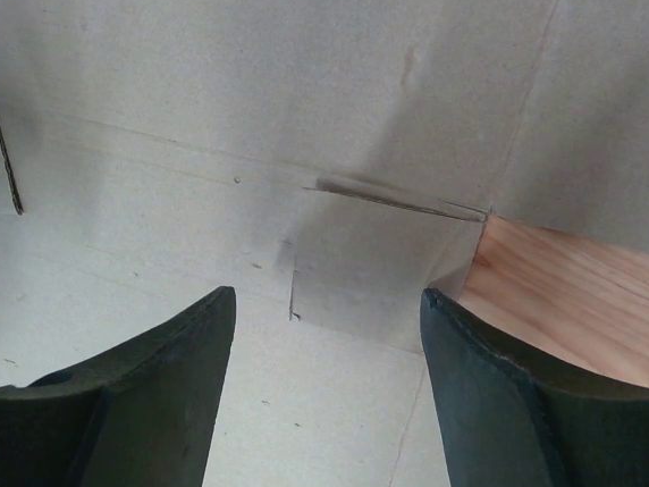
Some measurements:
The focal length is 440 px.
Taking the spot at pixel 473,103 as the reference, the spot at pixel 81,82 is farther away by 4.3cm.
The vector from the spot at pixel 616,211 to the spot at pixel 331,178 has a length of 8.4cm.
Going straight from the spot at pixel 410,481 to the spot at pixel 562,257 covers 12.9cm.
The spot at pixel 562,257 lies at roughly 13.2cm from the camera.
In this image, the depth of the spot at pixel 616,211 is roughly 12.1cm.
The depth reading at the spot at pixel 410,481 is 19.9cm.
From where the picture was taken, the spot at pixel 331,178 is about 14.6cm away.
